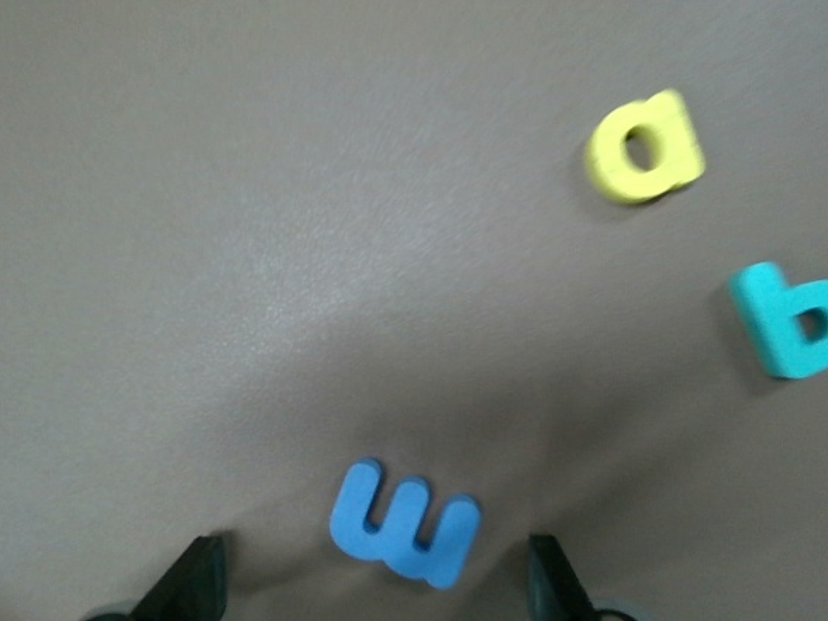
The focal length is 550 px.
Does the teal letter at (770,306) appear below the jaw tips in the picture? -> No
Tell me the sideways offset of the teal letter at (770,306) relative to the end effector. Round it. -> Right 4 inches
